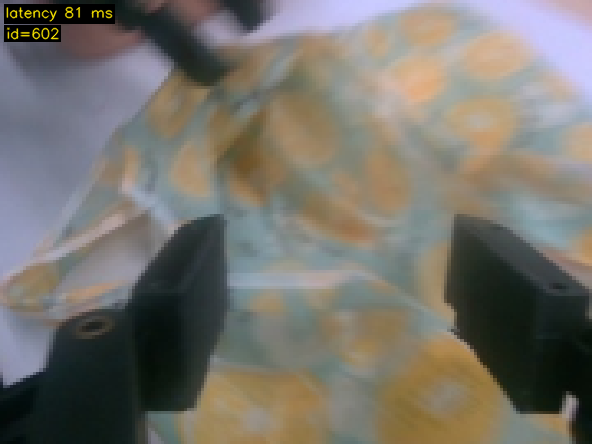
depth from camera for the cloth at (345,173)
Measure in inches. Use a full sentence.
The cloth at (345,173) lies at roughly 10.2 inches from the camera.

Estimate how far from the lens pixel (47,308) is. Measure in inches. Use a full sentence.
As far as I can tell, pixel (47,308) is 8.5 inches from the camera.

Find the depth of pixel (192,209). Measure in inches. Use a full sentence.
Seen from the camera, pixel (192,209) lies at a depth of 9.5 inches.

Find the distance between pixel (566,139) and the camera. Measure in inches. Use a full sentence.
The estimated depth of pixel (566,139) from the camera is 10.5 inches.

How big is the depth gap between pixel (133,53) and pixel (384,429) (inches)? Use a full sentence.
Pixel (133,53) sits deeper in the scene than pixel (384,429), by 6.0 inches.

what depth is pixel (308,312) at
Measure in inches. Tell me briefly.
Looking through the camera, pixel (308,312) is about 8.2 inches away.

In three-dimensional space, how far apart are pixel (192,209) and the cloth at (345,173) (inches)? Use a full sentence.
A straight line from pixel (192,209) to the cloth at (345,173) would be 3.7 inches long.

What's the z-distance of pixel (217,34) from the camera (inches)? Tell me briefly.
The distance from the camera to pixel (217,34) is 13.8 inches.

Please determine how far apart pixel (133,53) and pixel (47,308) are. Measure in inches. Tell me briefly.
The distance separating pixel (133,53) and pixel (47,308) is roughly 8.4 inches.

